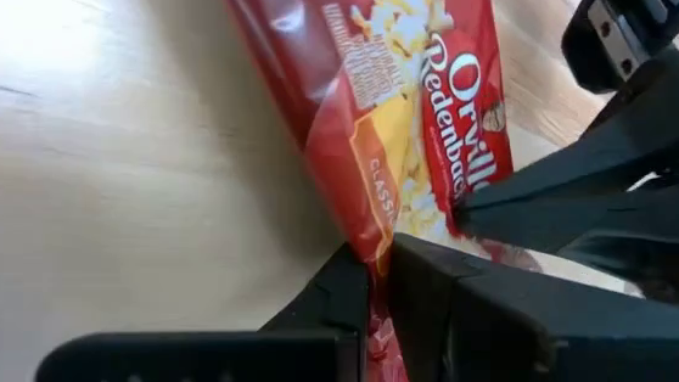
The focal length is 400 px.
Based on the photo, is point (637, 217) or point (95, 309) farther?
point (637, 217)

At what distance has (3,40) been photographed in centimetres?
6.6

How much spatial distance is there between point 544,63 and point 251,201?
0.509 feet

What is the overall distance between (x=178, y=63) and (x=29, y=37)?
25mm

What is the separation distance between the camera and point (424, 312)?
0.062 metres

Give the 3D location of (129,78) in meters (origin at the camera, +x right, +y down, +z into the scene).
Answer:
(-0.042, -0.023, 0.078)

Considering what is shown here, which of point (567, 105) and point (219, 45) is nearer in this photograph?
point (219, 45)

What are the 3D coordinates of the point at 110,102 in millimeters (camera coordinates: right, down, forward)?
(-45, -17, 76)

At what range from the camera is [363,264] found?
0.275ft

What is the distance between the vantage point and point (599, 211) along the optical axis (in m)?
0.127

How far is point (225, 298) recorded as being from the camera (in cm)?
9.2

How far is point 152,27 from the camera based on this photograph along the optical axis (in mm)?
80

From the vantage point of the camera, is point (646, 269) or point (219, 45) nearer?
point (219, 45)

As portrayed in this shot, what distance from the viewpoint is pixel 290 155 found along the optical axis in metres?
0.103

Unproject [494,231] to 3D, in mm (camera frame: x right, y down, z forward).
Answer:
(50, 13, 128)

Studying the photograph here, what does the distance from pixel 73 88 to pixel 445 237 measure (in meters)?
0.105

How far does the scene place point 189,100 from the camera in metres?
0.085

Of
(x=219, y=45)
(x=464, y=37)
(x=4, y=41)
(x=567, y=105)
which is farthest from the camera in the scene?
(x=567, y=105)

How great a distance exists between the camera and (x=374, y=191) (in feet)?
0.305

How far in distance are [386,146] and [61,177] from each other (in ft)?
0.223

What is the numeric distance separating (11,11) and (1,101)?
0.016 metres

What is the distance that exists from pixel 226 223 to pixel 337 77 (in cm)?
4.2

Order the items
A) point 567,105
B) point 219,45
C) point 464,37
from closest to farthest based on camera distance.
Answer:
point 219,45
point 464,37
point 567,105
